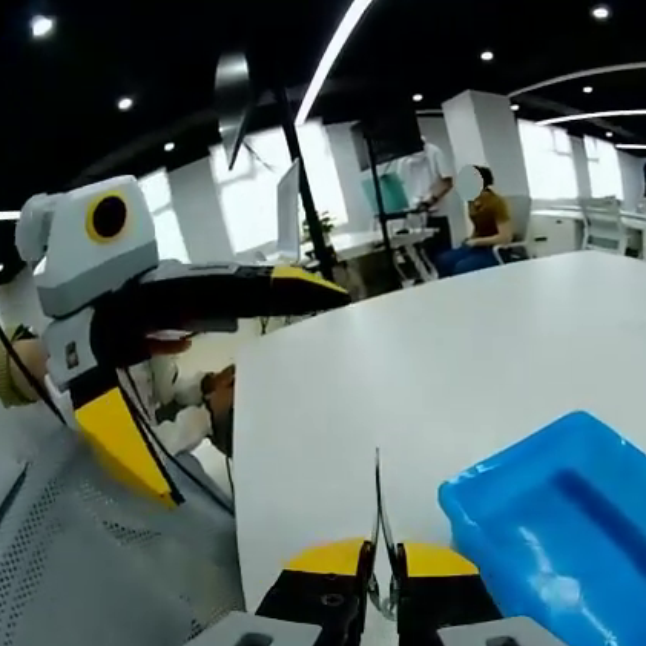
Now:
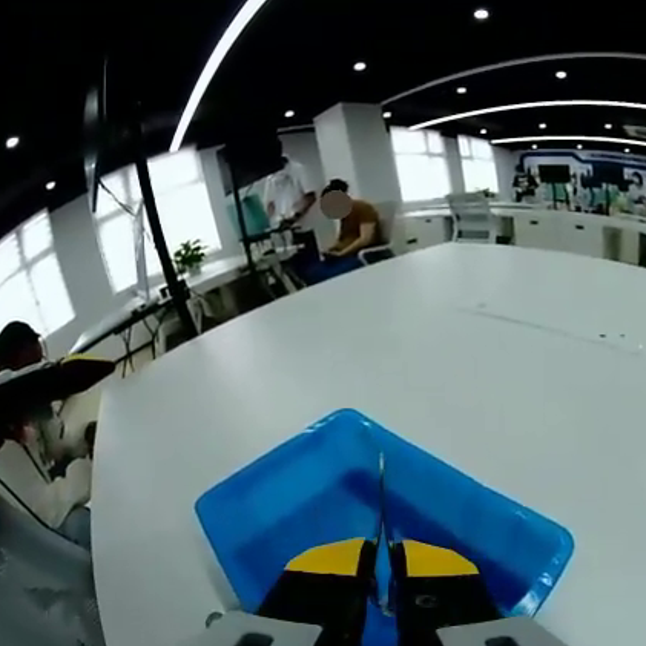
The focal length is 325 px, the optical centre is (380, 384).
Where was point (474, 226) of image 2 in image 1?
[605, 234]
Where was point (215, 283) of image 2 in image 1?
[346, 255]
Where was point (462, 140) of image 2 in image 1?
[588, 141]
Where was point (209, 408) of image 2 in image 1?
[382, 382]
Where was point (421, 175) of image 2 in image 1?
[549, 173]
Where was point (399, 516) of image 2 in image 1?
[606, 520]
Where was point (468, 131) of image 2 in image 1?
[594, 132]
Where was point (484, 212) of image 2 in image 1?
[614, 220]
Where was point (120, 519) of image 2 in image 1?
[275, 487]
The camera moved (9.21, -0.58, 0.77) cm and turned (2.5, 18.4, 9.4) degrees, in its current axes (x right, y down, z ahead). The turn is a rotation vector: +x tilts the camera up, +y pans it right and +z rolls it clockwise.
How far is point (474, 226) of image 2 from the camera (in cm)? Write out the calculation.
Match in image 1: (605, 234)
Lens distortion: too large to triangulate
Estimated depth ≈ 250.0 cm
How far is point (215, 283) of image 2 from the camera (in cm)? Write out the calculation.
Match in image 1: (346, 255)
Lens distortion: too large to triangulate
Estimated depth ≈ 177.8 cm
